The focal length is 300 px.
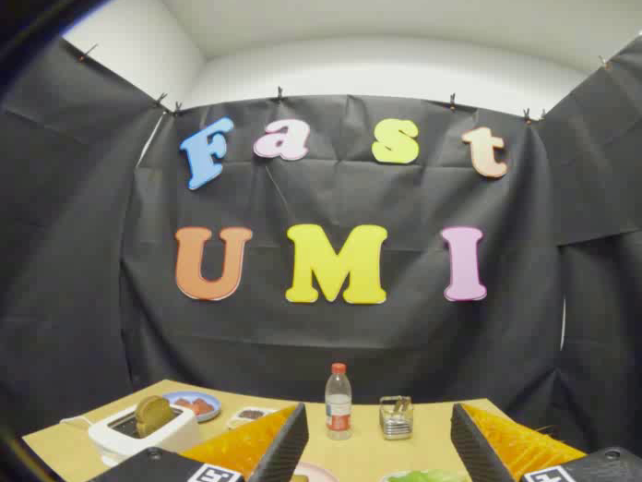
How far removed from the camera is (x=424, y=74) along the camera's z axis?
1.21m

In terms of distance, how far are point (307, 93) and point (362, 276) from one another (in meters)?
1.00

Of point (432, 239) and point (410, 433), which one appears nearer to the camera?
point (410, 433)

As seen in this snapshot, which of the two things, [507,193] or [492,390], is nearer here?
[492,390]

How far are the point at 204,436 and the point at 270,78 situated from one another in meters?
1.67

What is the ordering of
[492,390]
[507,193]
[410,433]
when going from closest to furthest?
1. [410,433]
2. [492,390]
3. [507,193]

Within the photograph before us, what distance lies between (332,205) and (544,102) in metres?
1.31

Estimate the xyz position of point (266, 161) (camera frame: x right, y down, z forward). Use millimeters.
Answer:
(-241, -380, 1189)

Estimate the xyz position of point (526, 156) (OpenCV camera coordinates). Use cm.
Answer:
(86.4, -46.9, 103.6)

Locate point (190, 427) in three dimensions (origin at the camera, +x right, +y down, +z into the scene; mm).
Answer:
(-250, 337, 367)

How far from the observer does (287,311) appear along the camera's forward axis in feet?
3.39

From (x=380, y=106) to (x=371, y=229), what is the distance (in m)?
0.67

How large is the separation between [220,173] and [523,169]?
50.61 inches

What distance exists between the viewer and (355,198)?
1.11 metres

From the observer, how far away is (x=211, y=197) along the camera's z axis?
1.17 meters

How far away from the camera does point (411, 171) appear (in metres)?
1.12

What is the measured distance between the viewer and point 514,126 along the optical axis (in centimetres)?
108.9

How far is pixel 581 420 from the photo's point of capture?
541mm

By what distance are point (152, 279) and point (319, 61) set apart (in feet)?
4.64

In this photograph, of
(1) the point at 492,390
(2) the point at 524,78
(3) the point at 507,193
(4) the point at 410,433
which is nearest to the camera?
(4) the point at 410,433

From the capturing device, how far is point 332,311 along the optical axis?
3.352 feet

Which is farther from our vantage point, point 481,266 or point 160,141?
point 160,141

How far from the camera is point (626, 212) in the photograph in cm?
57.2
